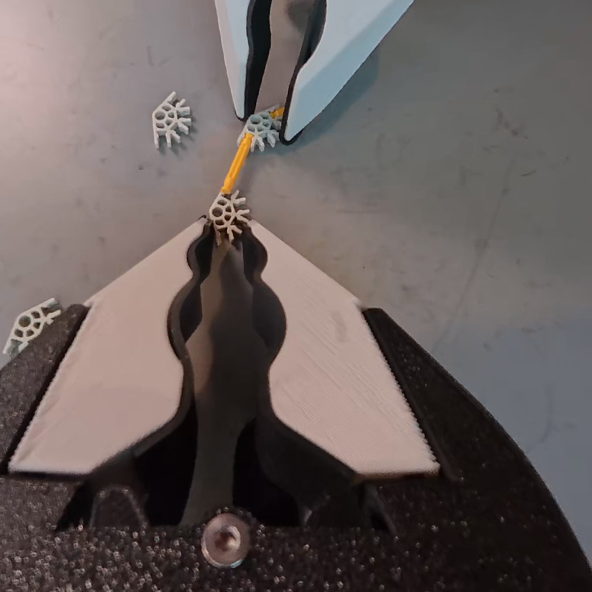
Prompt: i need the depth for the grey connector located at <229, 214>
(Unit: centimeters)
Response: 15.1 cm

Prompt: i need the depth for the table located at <495, 203>
(Unit: centimeters)
Response: 17.7 cm

Prompt: i need the depth for the spot at pixel <432, 101>
(Unit: centimeters)
Response: 18.0 cm

Prompt: i need the depth for the spot at pixel <455, 469>
(Unit: centimeters)
Response: 7.0 cm

Prompt: i need the depth for the spot at pixel <24, 106>
(Unit: centimeters)
Response: 14.3 cm

Prompt: i need the depth for the spot at pixel <10, 292>
(Unit: centimeters)
Response: 13.2 cm

